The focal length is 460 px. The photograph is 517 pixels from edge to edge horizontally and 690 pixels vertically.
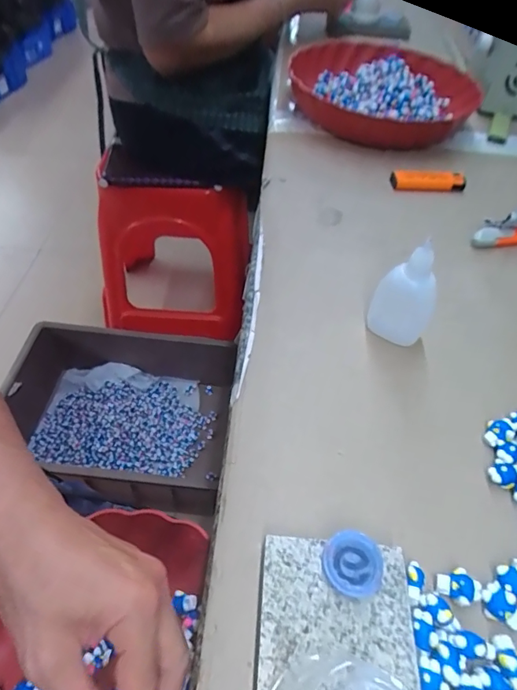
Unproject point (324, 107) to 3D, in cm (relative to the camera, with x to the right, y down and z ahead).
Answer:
(7.3, -26.3, 50.5)

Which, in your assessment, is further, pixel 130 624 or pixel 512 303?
pixel 512 303

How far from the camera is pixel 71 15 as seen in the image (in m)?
2.25

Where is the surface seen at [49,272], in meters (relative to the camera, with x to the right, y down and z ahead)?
(-0.854, -0.294, 1.858)

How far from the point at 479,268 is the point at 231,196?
22.84 inches

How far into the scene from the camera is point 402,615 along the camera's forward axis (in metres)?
0.22

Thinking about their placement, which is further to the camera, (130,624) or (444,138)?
(444,138)

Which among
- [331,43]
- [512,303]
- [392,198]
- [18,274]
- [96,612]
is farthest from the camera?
[18,274]

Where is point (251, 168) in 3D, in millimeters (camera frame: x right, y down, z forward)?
(-12, -326, 840)

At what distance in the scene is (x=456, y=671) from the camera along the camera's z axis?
0.22 metres

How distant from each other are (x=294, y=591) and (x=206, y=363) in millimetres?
896

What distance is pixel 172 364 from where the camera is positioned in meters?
1.14

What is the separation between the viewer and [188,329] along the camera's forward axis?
3.782 feet

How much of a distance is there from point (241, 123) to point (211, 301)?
0.64 meters

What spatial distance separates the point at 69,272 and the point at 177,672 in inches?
73.10

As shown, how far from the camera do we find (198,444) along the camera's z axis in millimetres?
1050

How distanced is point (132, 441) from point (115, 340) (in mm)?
271

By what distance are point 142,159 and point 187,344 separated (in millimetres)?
412

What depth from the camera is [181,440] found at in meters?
1.05

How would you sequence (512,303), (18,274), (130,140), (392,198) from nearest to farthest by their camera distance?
(512,303), (392,198), (130,140), (18,274)

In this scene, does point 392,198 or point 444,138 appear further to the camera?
point 444,138

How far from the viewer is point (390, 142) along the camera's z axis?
0.53 m

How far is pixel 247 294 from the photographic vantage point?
39.2 cm
